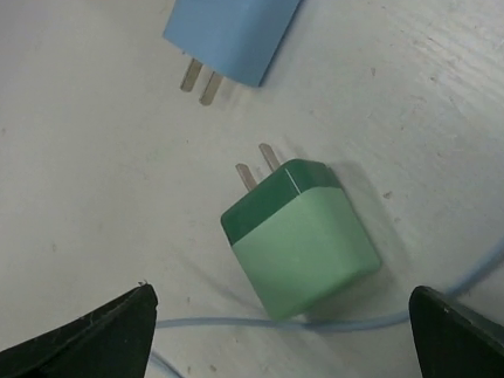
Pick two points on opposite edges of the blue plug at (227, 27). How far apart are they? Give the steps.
True size ≈ 4.2 cm
Endpoints: (175, 2), (274, 50)
Size in pixels = √((274 - 175)² + (50 - 2)²) = 110 px
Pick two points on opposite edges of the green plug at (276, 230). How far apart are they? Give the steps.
True size ≈ 4.3 cm
Endpoints: (235, 254), (344, 194)
Size in pixels = √((344 - 235)² + (254 - 194)²) = 124 px
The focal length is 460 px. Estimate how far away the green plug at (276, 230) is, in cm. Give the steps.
Distance from the camera = focal length × true size / size in pixels = 460 × 4.3 / 124 = 16.0 cm
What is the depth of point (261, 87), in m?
0.187
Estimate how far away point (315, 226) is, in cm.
14.7
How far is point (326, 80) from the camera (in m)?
0.171
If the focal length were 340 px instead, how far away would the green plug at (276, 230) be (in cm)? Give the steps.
Distance from the camera = focal length × true size / size in pixels = 340 × 4.3 / 124 = 11.8 cm
